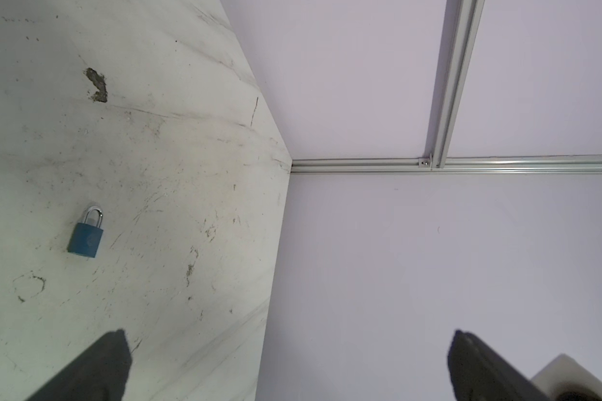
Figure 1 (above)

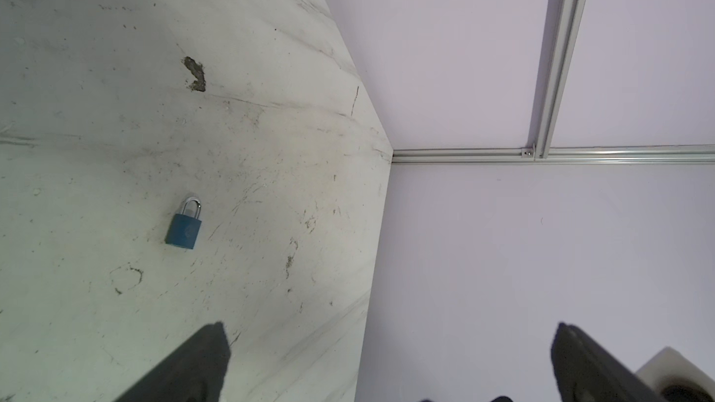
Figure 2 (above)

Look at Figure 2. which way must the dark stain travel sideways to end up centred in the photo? right
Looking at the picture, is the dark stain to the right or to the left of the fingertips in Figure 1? left
